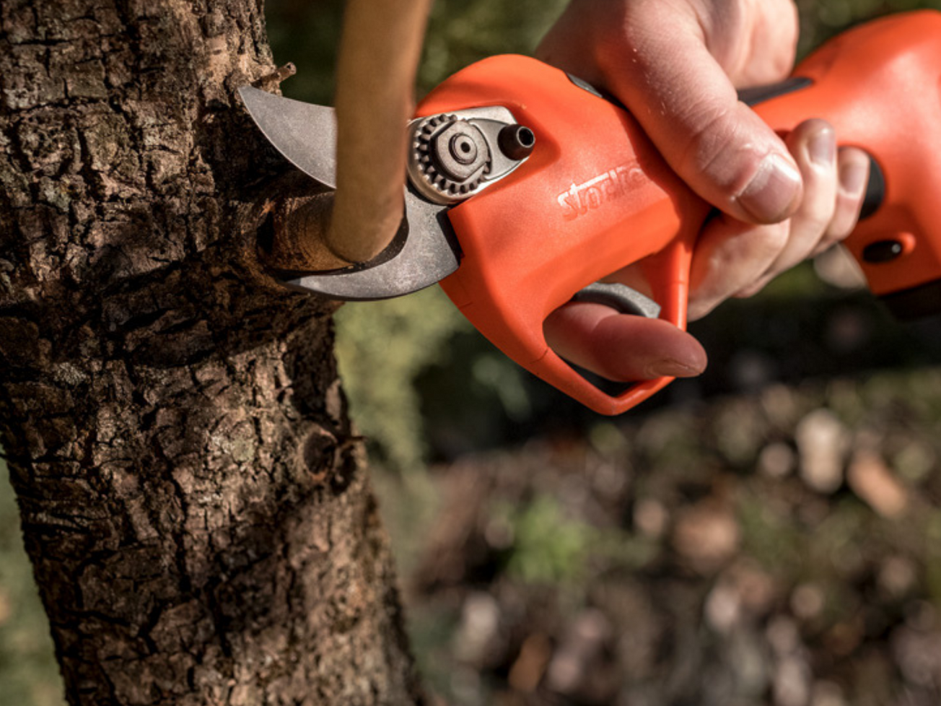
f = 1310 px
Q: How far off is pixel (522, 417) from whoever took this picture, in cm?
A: 81.4 cm
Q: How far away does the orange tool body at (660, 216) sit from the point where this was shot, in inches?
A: 18.0 in
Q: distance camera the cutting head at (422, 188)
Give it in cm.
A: 39.0 cm
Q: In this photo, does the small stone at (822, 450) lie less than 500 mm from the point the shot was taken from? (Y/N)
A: N
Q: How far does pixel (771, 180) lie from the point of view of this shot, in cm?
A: 46.4 cm
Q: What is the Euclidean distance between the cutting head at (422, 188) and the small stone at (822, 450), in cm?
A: 48.5 cm
